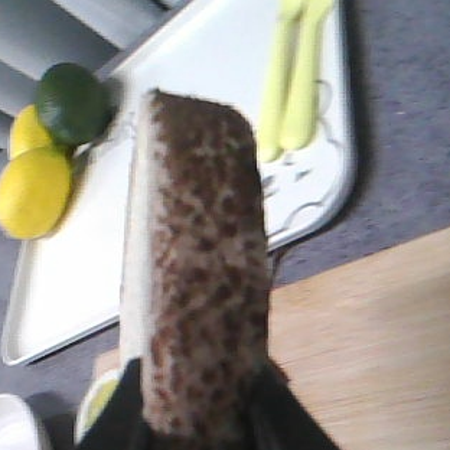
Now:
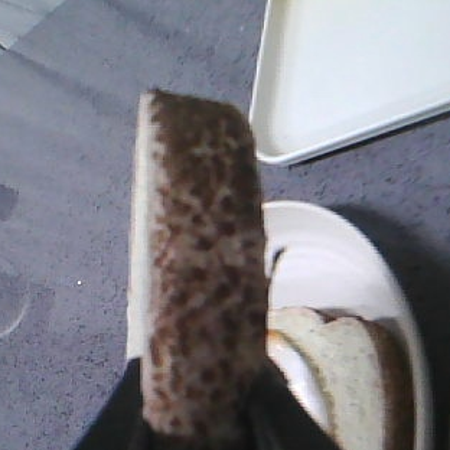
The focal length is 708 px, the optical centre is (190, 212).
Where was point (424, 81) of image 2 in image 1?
[83, 315]
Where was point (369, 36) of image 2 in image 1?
[66, 282]
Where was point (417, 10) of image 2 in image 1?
[86, 269]
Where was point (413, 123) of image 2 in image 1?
[73, 342]
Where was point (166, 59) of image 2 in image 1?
out of view
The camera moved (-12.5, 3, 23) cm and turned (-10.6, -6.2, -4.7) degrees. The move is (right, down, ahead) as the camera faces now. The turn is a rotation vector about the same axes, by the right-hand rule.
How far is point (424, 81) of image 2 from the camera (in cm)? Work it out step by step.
Same point in image 1: (83, 315)
Lens distortion: small
With the camera's turn undone = (83, 315) rotated by (10.6, 6.2, 4.7) degrees = (159, 177)
Parallax in x = 159 − 424 = -265 px
Pixels from centre = 159 − 190 = -31 px
Depth = (focal length × move right − pixels from centre × move ahead) ÷ parallax = (708 × (-12.5) − (-31) × 23) ÷ (-265) = (-8850 − (-713)) ÷ (-265) = -8137 ÷ (-265) = 30.7 cm
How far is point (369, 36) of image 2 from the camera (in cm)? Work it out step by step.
Same point in image 1: (66, 282)
Lens distortion: small
With the camera's turn undone = (66, 282) rotated by (10.6, 6.2, 4.7) degrees = (144, 143)
Parallax in x = 144 − 369 = -225 px
Pixels from centre = 144 − 190 = -46 px
Depth = (focal length × move right − pixels from centre × move ahead) ÷ parallax = (708 × (-12.5) − (-46) × 23) ÷ (-225) = (-8850 − (-1058)) ÷ (-225) = -7792 ÷ (-225) = 34.6 cm
